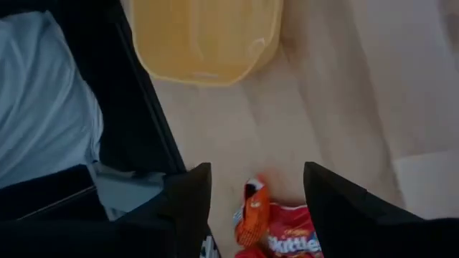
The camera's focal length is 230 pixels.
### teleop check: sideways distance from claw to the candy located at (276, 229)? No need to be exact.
3 cm right

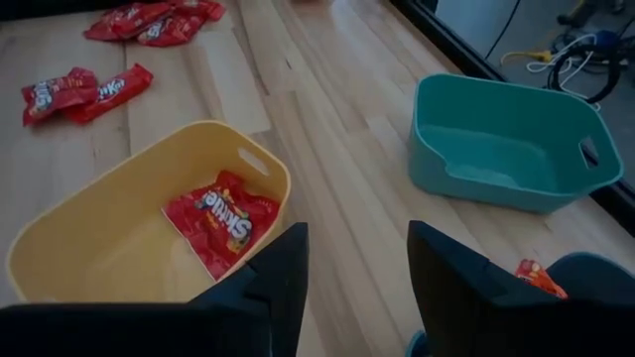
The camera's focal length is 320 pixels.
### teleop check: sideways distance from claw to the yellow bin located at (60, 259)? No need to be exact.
18 cm left

